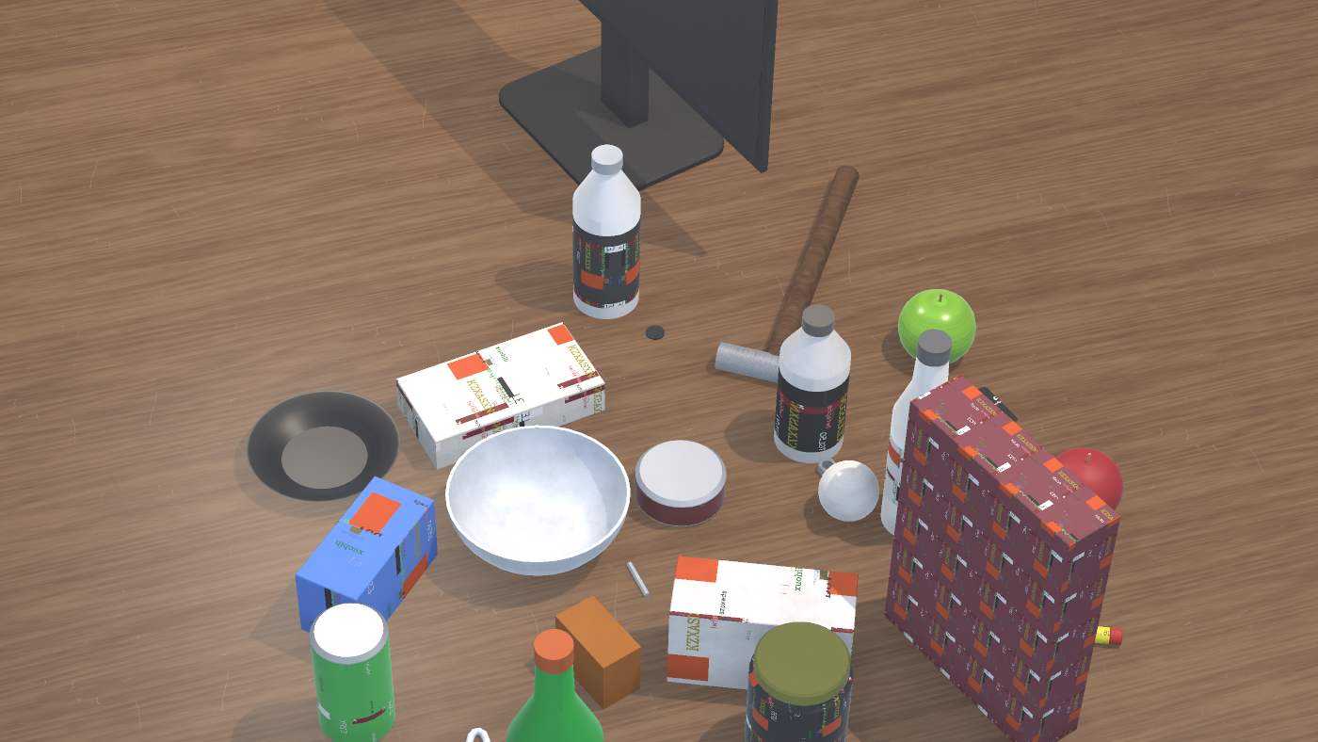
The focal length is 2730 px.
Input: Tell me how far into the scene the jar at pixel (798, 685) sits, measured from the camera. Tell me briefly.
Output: Estimated at 2.27 m.
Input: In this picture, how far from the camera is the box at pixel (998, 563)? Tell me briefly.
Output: Somewhere near 2.26 m.
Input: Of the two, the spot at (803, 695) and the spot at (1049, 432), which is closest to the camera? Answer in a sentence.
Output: The spot at (803, 695) is closer.
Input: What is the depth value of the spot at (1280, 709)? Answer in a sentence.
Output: That's 2.40 m.
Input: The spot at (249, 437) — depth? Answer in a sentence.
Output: The spot at (249, 437) sits about 2.58 m away.
